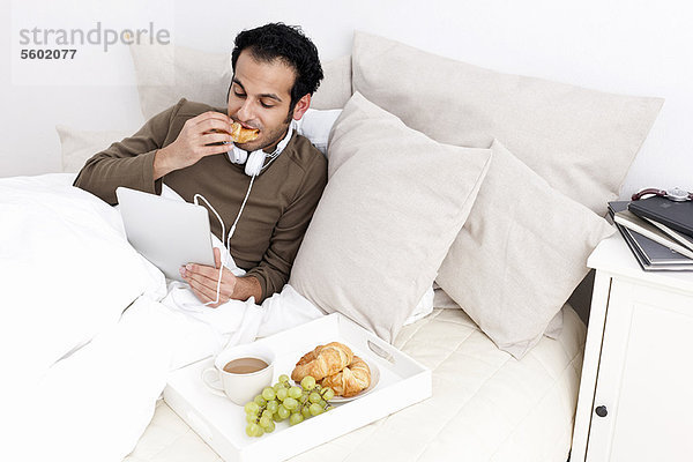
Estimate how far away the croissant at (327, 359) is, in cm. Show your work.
Edge pixels: (293, 380), (348, 347)
True size ≈ 12.2 cm
Size in the image = √((348 - 293)² + (380 - 347)²) = 64 px
Focal length ≈ 700 px
Depth = focal length · true size / size in the image = 700 · 12.2 / 64 = 133.4 cm
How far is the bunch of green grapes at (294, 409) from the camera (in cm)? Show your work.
Edge pixels: (245, 427), (333, 390)
True size ≈ 16.4 cm
Size in the image = √((333 - 245)² + (427 - 390)²) = 95 px
Depth = focal length · true size / size in the image = 700 · 16.4 / 95 = 120.8 cm
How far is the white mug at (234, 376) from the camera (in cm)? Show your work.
Edge pixels: (212, 392), (268, 347)
True size ≈ 13.1 cm
Size in the image = √((268 - 212)² + (392 - 347)²) = 72 px
Depth = focal length · true size / size in the image = 700 · 13.1 / 72 = 127.4 cm
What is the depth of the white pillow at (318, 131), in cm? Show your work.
Edge pixels: (340, 109), (323, 153)
True size ≈ 13.0 cm
Size in the image = √((340 - 323)² + (153 - 109)²) = 47 px
Depth = focal length · true size / size in the image = 700 · 13.0 / 47 = 193.6 cm
